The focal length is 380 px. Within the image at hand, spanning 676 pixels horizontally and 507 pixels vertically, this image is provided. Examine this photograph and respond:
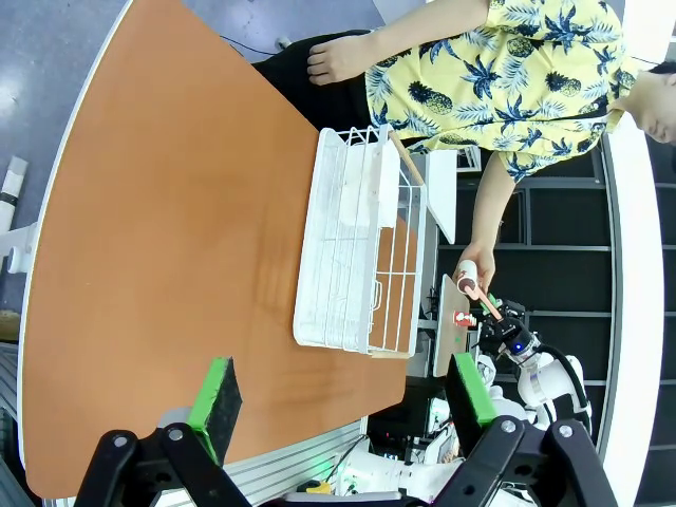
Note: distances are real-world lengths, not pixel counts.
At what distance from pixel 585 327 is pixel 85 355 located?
4004 mm

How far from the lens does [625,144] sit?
311.2 centimetres

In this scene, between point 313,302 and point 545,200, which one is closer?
point 313,302

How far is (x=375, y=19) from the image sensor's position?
10.032 ft

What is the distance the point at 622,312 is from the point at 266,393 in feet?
11.933

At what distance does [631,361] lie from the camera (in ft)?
8.935

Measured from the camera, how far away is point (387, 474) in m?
0.973

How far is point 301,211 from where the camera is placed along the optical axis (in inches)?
26.45

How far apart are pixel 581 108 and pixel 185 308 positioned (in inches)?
35.94

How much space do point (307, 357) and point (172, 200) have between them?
15.63 inches

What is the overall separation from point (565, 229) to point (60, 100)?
13.732 ft

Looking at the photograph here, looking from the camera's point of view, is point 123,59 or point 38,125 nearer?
point 123,59

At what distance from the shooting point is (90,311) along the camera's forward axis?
324mm

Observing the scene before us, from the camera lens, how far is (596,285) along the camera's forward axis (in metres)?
3.229

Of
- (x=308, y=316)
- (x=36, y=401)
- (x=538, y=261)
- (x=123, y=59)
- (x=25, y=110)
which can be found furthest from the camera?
(x=538, y=261)

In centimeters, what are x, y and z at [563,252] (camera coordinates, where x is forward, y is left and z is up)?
(348.1, -232.7, 6.4)

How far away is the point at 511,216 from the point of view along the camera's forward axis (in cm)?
387.2

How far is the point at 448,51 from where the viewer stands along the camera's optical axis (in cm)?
72.7

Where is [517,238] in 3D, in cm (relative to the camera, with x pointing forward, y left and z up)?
(379.9, -192.1, 22.5)

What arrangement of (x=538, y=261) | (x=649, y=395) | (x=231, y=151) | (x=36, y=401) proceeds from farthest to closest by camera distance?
(x=538, y=261) → (x=649, y=395) → (x=231, y=151) → (x=36, y=401)

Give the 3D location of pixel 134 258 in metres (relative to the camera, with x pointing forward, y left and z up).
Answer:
(0.376, 0.220, 0.001)

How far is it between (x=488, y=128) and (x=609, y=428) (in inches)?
134.51

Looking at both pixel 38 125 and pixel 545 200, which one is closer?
pixel 38 125
